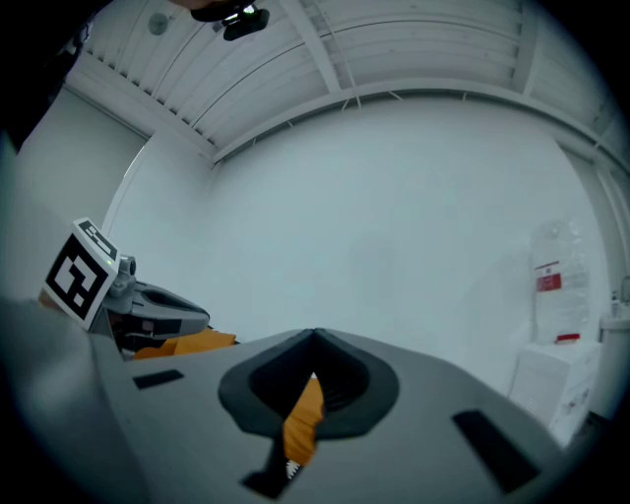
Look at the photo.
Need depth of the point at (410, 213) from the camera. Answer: The depth is 0.637 meters.
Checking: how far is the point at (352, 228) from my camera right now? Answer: Maybe 0.742 meters.
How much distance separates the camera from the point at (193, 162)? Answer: Its depth is about 1.480 meters.
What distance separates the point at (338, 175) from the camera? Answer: 0.870 meters.
